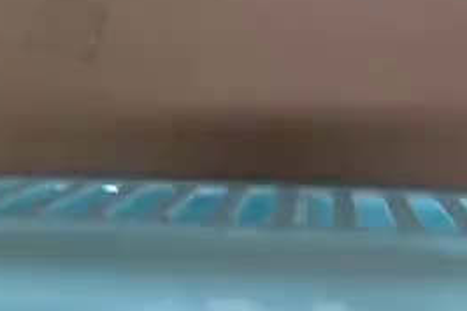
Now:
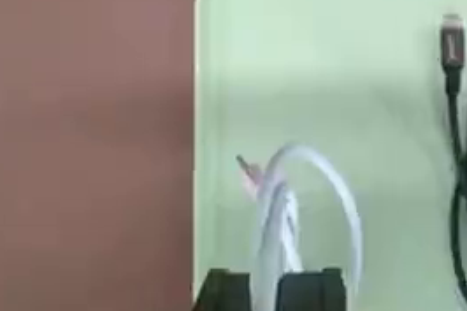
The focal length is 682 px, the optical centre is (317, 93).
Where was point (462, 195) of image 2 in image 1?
out of view
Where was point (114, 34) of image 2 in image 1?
out of view
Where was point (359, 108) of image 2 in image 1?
out of view
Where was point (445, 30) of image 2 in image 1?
out of view
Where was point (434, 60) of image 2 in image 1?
out of view
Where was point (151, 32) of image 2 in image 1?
out of view
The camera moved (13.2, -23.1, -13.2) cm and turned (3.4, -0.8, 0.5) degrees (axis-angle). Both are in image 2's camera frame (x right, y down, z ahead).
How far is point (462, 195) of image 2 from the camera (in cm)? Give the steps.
In image 1: out of view, so can't triangulate
Depth ≈ 38.1 cm
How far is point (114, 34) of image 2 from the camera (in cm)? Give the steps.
In image 1: out of view, so can't triangulate
Depth ≈ 38.2 cm
